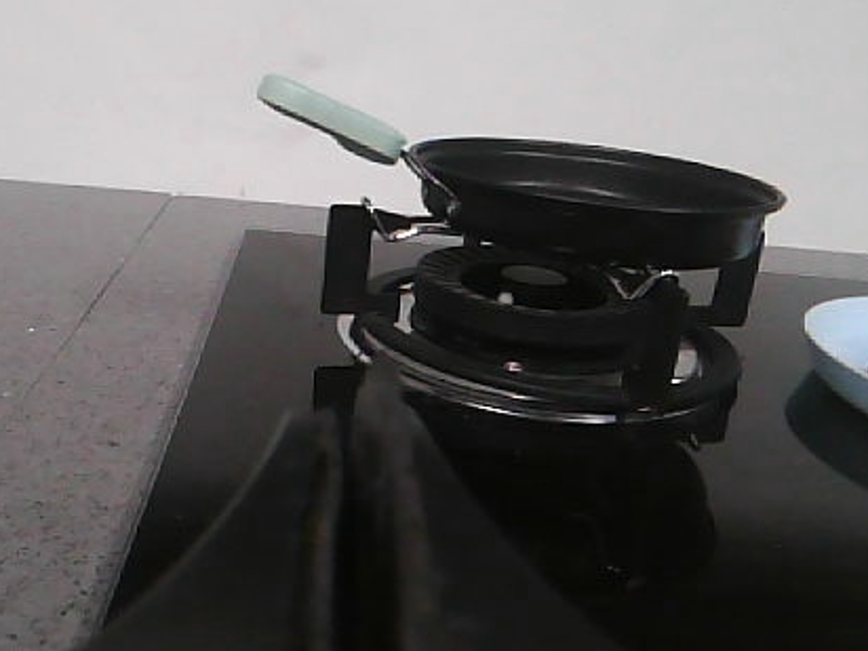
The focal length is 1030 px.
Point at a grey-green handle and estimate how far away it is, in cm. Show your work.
Position in the image: (357, 129)
Opposite edges: (262, 84), (402, 154)
Size in pixels = √((402 − 262)² + (154 − 84)²) = 157 px
True size ≈ 6.2 cm
Distance = focal length × true size / size in pixels = 1030 × 6.2 / 157 = 40.7 cm
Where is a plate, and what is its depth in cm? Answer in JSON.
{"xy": [854, 329], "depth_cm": 51.1}
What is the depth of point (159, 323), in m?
0.49
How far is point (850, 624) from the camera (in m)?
0.29
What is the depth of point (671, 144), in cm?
74.0
